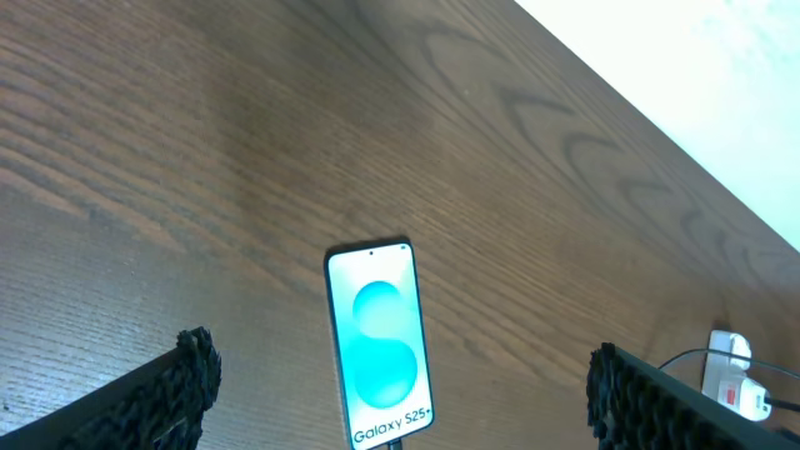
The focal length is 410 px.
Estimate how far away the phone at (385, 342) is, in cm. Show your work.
Real span ≈ 7.5 cm
Endpoints: (336, 349), (424, 337)
Span in the image = √((424 - 336)² + (349 - 337)²) = 89 px
Depth = focal length × real span / span in the image = 410 × 7.5 / 89 = 34.6 cm
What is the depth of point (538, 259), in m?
0.417
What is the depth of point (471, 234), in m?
0.380
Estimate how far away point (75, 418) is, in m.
0.062
